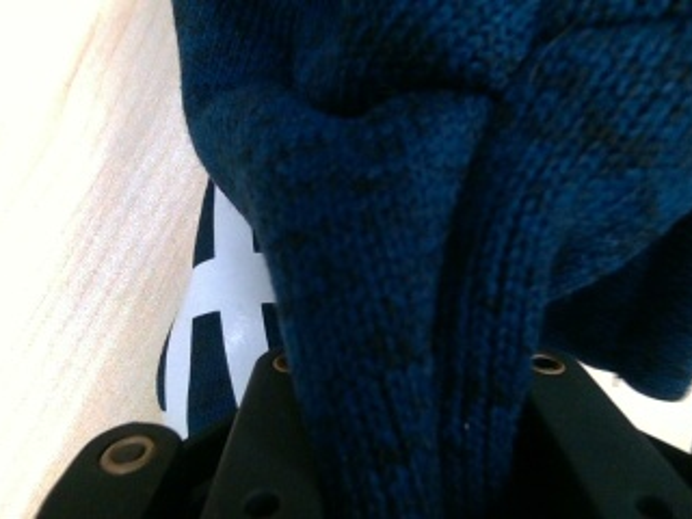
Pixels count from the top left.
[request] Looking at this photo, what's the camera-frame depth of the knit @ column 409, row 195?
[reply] 6.2 centimetres.
